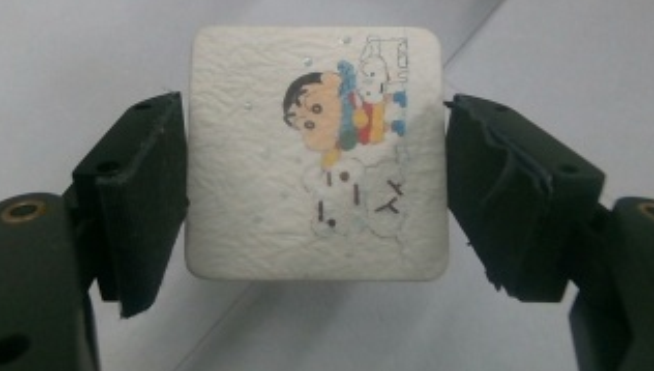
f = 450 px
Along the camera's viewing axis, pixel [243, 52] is 9.3 cm out.
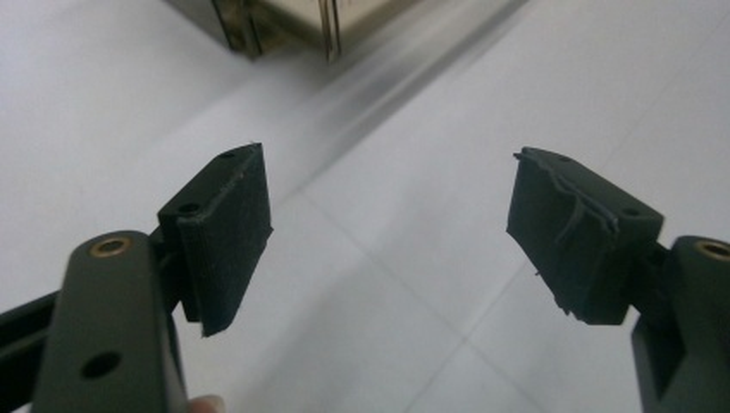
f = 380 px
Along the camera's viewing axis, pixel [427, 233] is 16.0 cm out.
